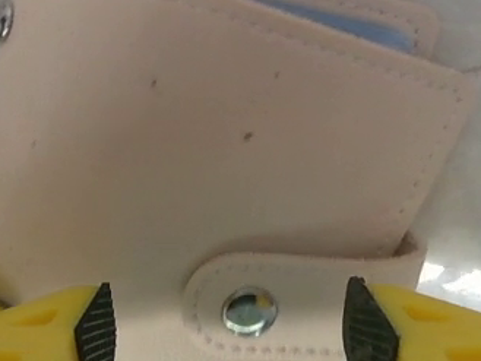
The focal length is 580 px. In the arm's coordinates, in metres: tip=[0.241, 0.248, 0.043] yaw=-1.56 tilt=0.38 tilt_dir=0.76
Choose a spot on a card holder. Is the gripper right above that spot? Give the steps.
Card holder: at (208, 129)
Spot straight below the gripper: (240, 290)
Gap right in the picture ≈ -0.005 m
Gap up in the picture ≈ 0.029 m
Picture right, in the arm's axes = (cos(yaw), sin(yaw)) = (cos(-1.56), sin(-1.56)) = (0.011, -1.000)
Picture up, in the arm's axes = (-sin(yaw), cos(yaw)) = (1.000, 0.011)
Move = gap right × picture right + gap up × picture up = -0.005 × (0.011, -1.000) + 0.029 × (1.000, 0.011) = (0.029, 0.005) m
Goal = tip + move = (0.241, 0.248) + (0.029, 0.005) = (0.270, 0.253) m
Length of the move = √(0.029² + 0.005²) = 0.029 m
Lined up (within 0.02 m)? 0.029 ≥ 0.02, so no
